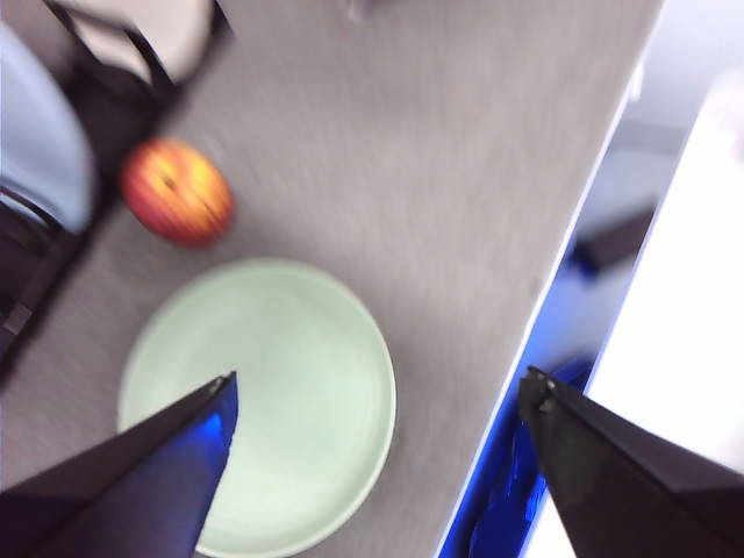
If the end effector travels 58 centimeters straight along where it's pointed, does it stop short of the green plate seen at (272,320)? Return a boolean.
false
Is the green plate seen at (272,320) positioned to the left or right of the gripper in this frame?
My answer: left.
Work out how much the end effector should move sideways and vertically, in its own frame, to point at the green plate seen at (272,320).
Move 8.4 centimeters left and 10.1 centimeters down.
